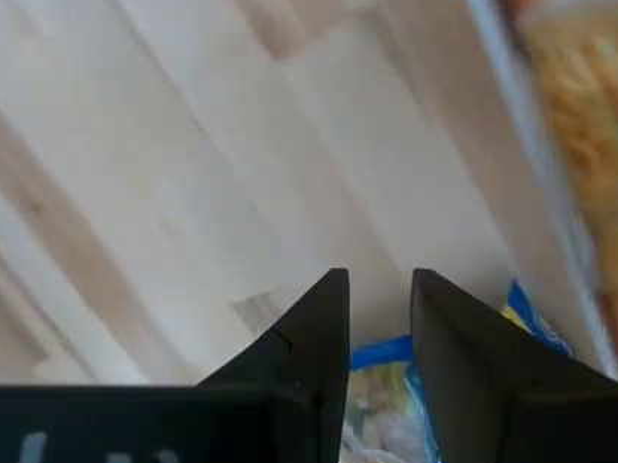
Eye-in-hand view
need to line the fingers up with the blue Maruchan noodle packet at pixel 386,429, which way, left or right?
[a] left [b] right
[b] right
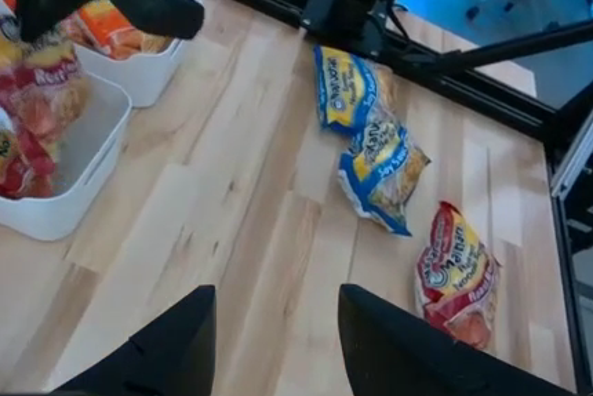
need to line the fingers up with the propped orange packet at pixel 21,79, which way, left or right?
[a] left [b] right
[a] left
